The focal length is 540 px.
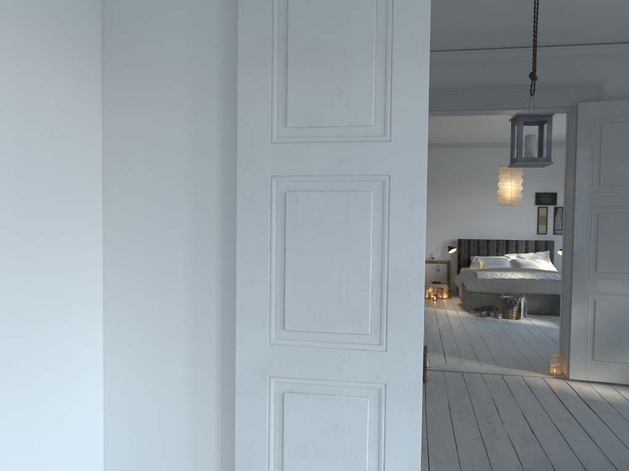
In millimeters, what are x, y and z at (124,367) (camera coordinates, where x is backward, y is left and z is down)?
(-2139, 747, 481)

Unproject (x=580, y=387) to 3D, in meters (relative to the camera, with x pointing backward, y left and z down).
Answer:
(-4.46, -2.18, 1.16)

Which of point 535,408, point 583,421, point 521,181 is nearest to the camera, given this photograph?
point 583,421

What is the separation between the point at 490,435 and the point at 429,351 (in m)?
2.24

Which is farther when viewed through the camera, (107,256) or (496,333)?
(496,333)

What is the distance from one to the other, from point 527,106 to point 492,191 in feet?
18.5

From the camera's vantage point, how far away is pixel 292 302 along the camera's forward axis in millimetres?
1926

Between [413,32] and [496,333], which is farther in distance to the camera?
[496,333]

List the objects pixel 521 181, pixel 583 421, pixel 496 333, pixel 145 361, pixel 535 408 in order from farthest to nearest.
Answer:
pixel 521 181
pixel 496 333
pixel 535 408
pixel 583 421
pixel 145 361

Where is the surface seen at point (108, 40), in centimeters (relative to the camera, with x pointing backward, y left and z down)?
(-210, 79, -79)

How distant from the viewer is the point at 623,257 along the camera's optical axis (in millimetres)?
4456

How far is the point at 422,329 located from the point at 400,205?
16.7 inches

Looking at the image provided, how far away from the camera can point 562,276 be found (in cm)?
492

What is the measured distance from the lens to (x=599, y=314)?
4.53 meters

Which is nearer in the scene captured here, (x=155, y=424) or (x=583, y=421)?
(x=155, y=424)

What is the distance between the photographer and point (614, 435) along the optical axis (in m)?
3.45

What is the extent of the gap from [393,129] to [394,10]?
1.29 feet

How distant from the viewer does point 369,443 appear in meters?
1.90

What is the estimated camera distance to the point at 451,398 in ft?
13.6

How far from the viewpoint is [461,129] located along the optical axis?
8563 mm

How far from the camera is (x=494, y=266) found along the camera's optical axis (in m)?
9.29

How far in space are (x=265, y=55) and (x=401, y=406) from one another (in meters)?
1.31

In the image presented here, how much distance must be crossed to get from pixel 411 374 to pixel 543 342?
4.88 meters
